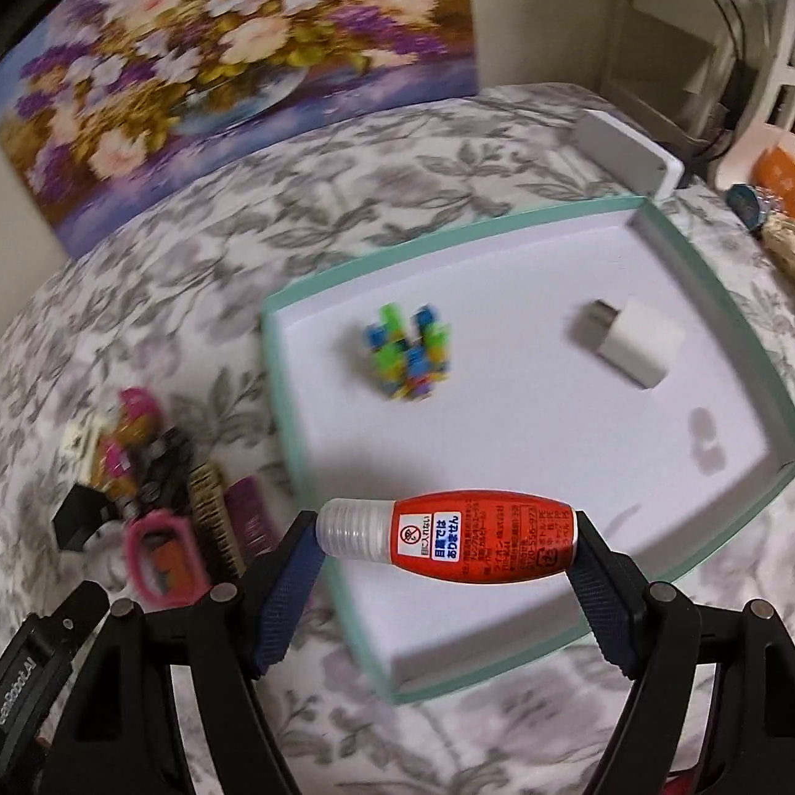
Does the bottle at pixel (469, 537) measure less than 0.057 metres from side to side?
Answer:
Yes.
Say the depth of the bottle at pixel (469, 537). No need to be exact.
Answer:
Measured from the camera, the bottle at pixel (469, 537) is 10 centimetres away.
